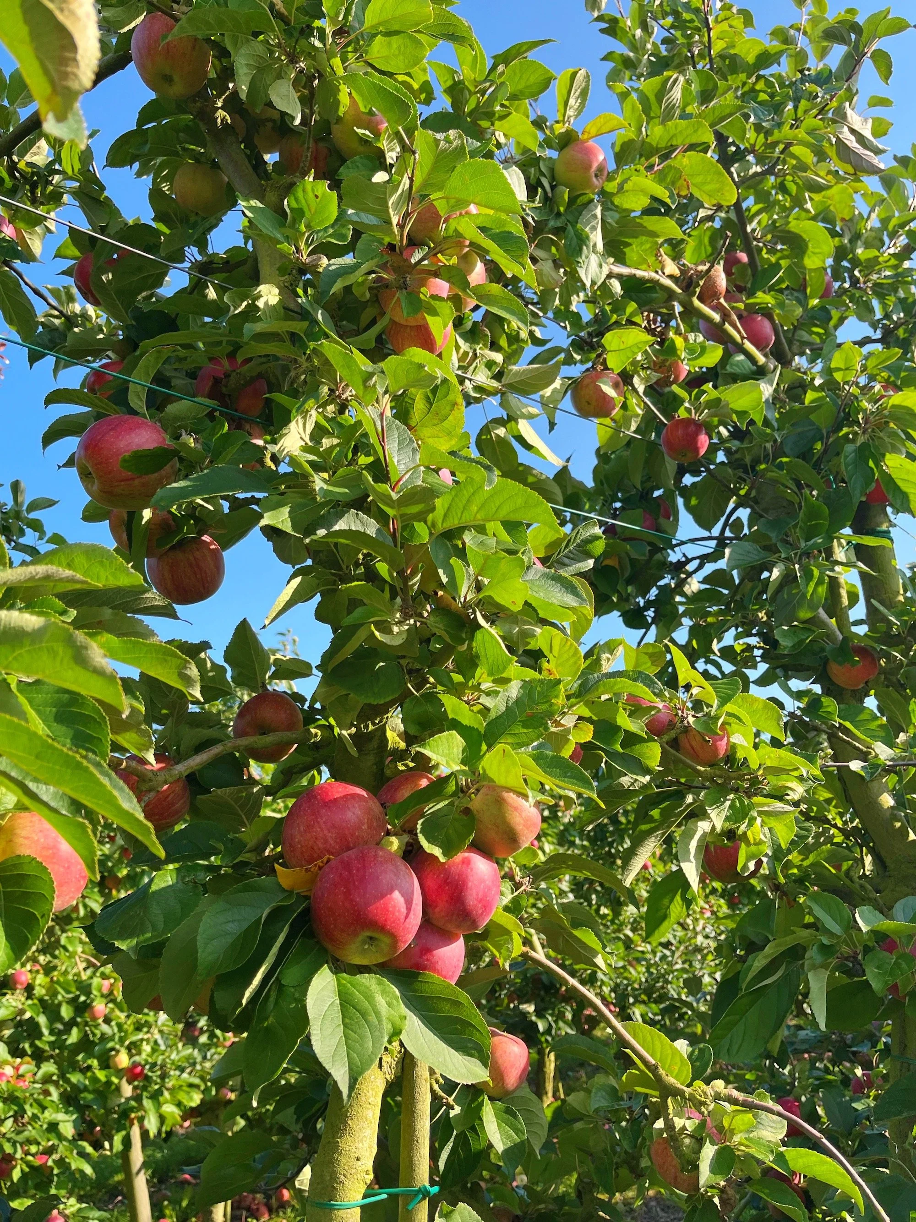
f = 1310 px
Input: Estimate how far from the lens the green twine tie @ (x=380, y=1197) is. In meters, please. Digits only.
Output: 1.003
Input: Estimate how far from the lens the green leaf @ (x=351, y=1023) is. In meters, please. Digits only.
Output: 0.852
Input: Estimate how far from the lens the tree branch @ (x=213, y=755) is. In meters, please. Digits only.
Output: 0.991
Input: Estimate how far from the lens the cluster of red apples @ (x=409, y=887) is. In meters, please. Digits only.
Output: 0.911
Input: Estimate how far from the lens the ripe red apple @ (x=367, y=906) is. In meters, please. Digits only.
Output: 0.880
